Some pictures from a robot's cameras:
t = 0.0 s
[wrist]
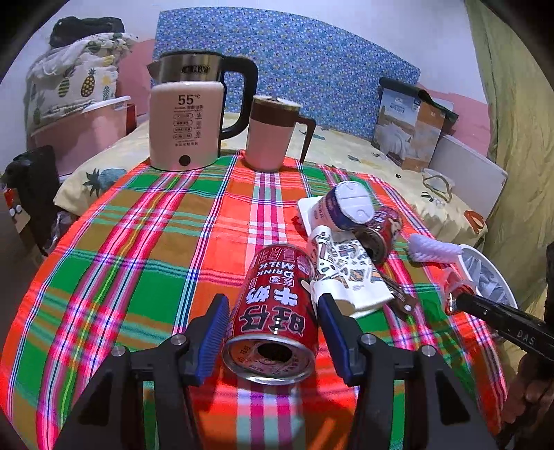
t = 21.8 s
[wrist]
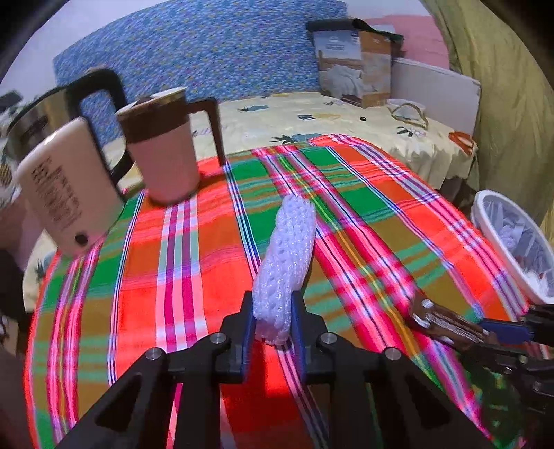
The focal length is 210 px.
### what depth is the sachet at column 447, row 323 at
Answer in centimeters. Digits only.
9.8

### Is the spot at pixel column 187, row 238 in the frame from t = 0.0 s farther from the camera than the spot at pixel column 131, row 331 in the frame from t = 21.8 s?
Yes.

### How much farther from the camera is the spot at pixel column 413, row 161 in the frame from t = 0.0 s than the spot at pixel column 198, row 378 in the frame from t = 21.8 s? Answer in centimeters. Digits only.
99.6

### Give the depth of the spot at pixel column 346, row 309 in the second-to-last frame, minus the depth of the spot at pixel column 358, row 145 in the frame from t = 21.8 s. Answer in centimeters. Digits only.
-16.7

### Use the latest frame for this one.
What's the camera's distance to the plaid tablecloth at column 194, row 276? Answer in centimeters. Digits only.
15.8

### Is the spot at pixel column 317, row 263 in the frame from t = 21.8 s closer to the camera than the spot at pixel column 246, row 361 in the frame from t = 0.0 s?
No.

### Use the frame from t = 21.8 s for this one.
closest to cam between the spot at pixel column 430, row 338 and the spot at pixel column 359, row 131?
spot at pixel column 430, row 338

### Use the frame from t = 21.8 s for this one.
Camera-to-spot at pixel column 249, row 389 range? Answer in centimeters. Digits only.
10.0

